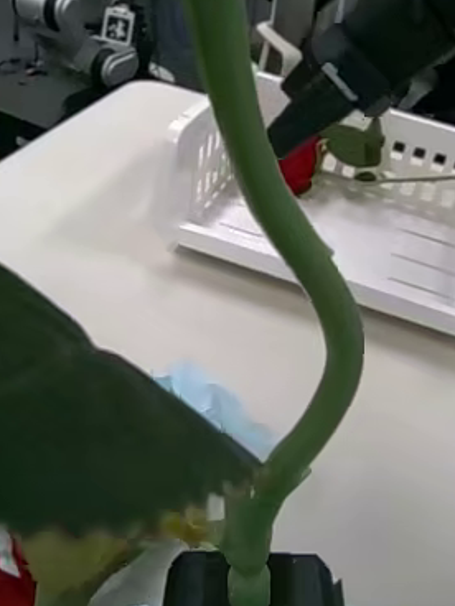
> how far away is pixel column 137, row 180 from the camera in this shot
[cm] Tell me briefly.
74.6cm from the camera.
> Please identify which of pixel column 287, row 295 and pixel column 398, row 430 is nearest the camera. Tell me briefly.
Pixel column 398, row 430 is nearer.
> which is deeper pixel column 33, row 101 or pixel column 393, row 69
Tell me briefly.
Probably pixel column 33, row 101.
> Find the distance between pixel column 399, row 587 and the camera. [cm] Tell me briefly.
It's about 40.3cm away.
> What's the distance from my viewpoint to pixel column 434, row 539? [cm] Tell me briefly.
It's about 43.2cm away.
